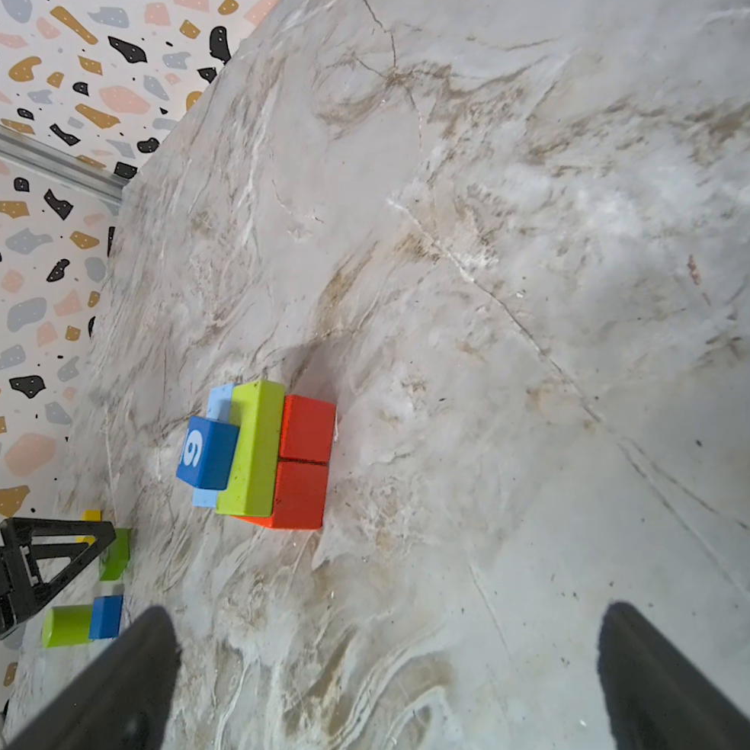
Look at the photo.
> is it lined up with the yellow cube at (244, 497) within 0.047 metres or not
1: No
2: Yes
1: No
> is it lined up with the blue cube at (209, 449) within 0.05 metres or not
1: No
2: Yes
1: No
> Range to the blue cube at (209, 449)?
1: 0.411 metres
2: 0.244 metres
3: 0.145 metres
2: 0.244 metres
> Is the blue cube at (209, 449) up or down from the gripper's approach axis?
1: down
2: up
1: down
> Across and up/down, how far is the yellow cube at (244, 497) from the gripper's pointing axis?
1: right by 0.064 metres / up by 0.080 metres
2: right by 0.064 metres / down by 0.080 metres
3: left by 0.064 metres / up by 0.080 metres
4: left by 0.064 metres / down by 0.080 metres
4: left by 0.064 metres / down by 0.080 metres
